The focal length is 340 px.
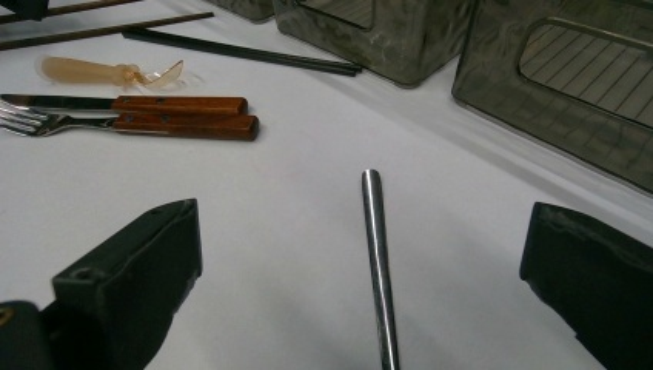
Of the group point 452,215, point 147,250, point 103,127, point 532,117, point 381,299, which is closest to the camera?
point 147,250

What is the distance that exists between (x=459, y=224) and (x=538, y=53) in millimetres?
165

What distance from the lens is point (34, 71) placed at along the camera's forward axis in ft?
0.959

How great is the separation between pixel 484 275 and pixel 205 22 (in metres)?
0.324

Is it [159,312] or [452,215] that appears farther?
[452,215]

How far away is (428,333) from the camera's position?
0.126m

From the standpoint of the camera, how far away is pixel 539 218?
82mm

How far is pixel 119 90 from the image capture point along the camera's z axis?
0.840 feet

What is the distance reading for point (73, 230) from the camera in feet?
0.574

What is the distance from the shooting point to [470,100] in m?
0.204

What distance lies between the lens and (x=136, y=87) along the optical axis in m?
0.254

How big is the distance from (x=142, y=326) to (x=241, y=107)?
0.559ft

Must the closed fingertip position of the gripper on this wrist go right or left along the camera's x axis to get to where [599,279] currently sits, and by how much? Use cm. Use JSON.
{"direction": "right", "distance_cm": 4.7}

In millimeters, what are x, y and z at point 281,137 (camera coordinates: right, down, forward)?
(-27, -29, 205)

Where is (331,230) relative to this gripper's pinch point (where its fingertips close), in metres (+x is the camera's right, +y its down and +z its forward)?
(-0.006, 0.015, 0.047)

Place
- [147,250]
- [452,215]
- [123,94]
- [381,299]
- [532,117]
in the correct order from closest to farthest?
[147,250] → [381,299] → [452,215] → [532,117] → [123,94]

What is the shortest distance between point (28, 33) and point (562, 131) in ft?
1.581

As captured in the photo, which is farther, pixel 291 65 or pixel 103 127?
pixel 291 65

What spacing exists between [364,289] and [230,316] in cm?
5.7

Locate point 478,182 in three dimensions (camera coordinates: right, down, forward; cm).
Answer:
(7.7, -0.1, 16.9)

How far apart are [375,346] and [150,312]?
0.088 m

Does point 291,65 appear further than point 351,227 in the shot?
Yes

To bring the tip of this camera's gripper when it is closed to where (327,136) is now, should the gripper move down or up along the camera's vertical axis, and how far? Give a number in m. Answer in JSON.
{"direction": "up", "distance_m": 0.036}

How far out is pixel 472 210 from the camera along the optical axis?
159mm

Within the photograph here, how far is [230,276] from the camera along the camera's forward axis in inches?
5.89

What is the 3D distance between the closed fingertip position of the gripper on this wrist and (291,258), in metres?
0.054

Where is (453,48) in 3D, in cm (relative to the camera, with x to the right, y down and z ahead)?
(8.9, -9.5, 23.4)
